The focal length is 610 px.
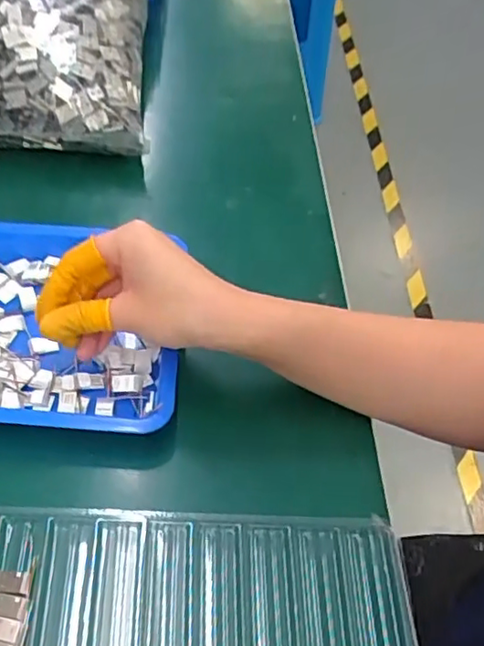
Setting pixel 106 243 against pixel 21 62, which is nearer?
pixel 106 243

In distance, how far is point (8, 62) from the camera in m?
0.514

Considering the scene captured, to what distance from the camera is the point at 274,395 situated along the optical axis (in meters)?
0.411

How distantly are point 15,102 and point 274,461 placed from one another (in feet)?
1.189

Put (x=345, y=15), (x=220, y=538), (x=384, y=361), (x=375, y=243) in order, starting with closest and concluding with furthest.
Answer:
(x=220, y=538) → (x=384, y=361) → (x=375, y=243) → (x=345, y=15)

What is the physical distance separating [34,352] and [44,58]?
258mm

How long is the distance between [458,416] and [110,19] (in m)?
0.437

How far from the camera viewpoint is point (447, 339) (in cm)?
39.9

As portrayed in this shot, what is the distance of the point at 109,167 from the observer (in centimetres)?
54.9

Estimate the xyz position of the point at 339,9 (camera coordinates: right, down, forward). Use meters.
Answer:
(0.311, -1.043, 2.362)

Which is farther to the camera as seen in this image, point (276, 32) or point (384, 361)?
point (276, 32)

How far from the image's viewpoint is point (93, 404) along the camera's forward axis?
1.262 ft

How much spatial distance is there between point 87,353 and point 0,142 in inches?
10.34

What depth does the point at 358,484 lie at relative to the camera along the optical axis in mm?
379

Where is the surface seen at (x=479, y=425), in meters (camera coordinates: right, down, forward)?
(0.146, 0.066, 0.398)

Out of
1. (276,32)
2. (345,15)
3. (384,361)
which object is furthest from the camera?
(345,15)

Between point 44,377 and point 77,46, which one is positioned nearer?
point 44,377

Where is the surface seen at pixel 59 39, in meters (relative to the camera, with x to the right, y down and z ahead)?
(-0.151, -0.227, 0.527)

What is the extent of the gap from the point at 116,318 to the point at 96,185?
24.0 cm

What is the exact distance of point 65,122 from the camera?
524mm

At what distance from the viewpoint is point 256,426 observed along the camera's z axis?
0.402m

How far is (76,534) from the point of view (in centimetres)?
32.7

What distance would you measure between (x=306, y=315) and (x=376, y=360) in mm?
51
